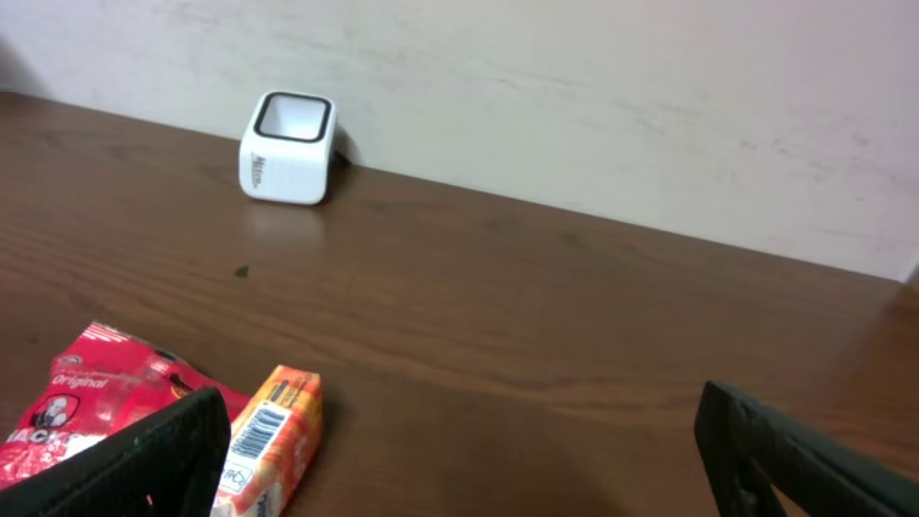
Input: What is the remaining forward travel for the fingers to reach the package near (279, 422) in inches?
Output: 3.6 inches
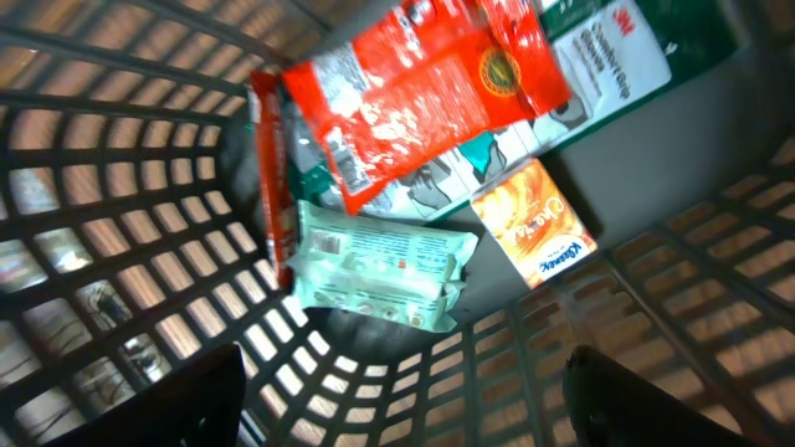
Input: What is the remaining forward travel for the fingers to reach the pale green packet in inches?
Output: 6.9 inches
